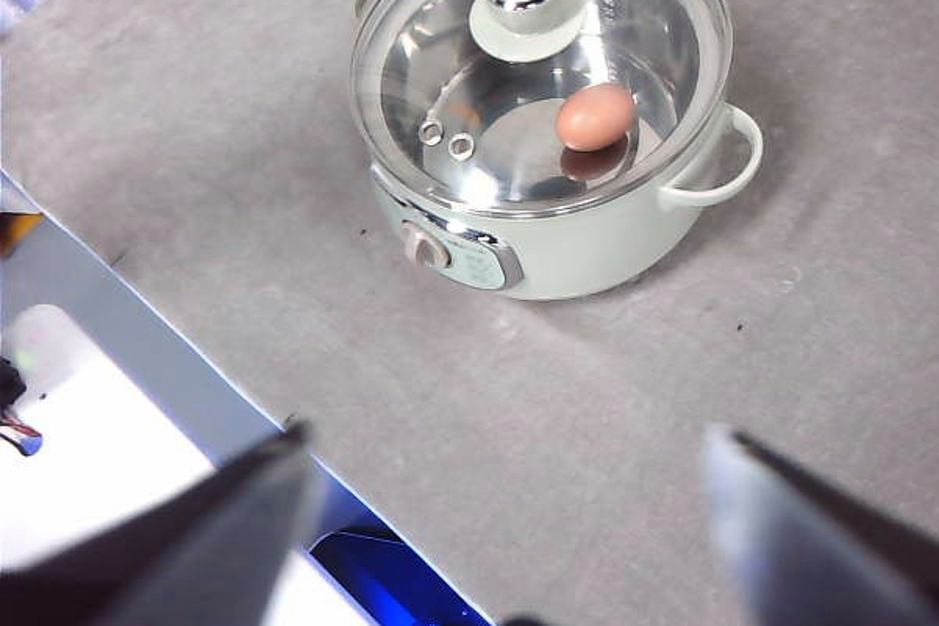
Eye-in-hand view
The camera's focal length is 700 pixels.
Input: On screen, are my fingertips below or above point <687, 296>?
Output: Below
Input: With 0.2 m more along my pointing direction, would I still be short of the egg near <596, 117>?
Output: Yes
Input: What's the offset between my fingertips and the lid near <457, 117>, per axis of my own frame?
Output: 0.042 m left, 0.008 m up and 0.445 m forward
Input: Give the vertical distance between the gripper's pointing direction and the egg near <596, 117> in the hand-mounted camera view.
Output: 0.019 m up
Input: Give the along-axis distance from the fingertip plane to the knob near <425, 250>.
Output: 0.320 m
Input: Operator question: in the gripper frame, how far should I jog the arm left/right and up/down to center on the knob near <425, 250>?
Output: 0.055 m left and 0.061 m down
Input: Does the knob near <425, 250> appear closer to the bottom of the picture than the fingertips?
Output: No
